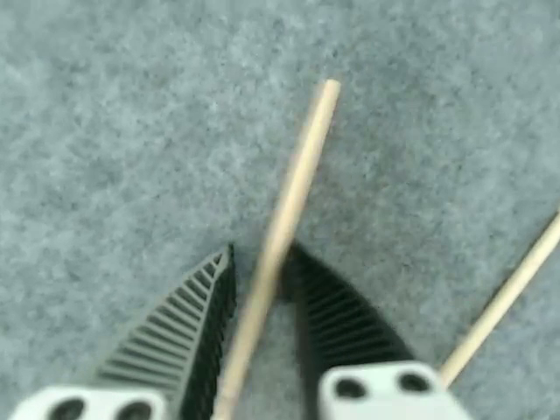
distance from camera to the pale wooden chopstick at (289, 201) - 12 centimeters
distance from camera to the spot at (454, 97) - 13 centimeters
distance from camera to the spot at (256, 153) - 12 centimeters
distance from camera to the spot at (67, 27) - 10 centimeters
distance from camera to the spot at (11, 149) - 10 centimeters
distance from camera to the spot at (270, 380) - 13 centimeters
